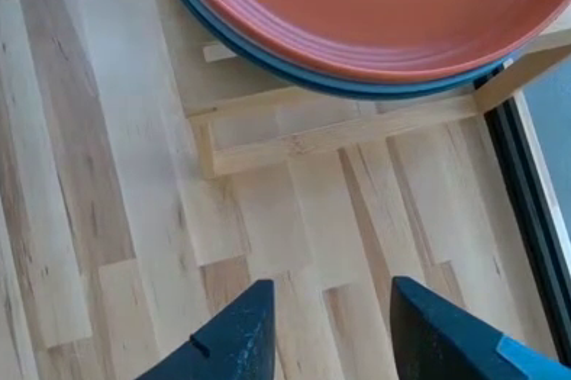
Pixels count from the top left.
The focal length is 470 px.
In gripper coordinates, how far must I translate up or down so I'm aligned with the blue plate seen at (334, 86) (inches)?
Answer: up by 1.6 inches
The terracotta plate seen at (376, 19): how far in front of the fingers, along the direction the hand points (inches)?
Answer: 4.6 inches
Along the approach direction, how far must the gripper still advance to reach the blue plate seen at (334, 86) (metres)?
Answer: 0.094 metres
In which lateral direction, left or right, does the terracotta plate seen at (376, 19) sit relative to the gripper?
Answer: right
